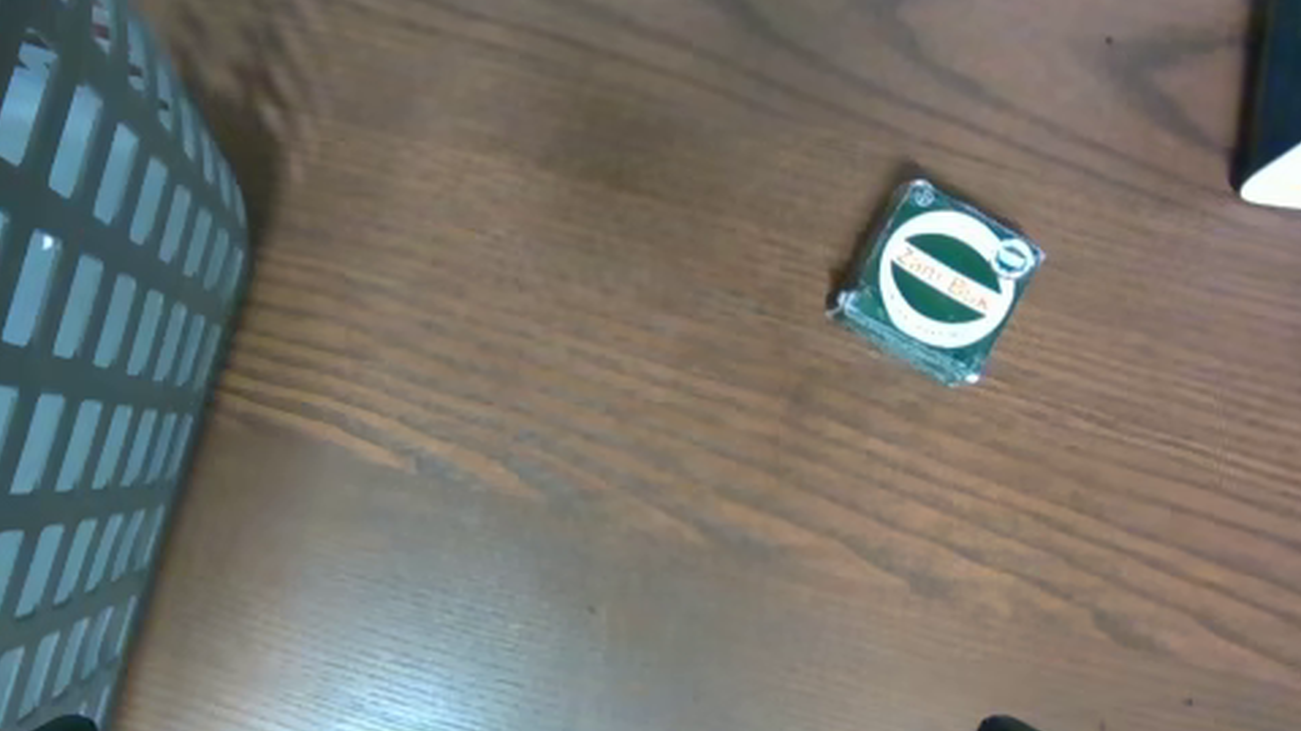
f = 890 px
Q: What's the depth of the green-and-white round label in this frame? Report lengths in m. Reply in plain English.
A: The camera is 0.357 m from the green-and-white round label.
Q: For the green-and-white round label, is its width over 0.1 m? Answer yes or no.
A: no
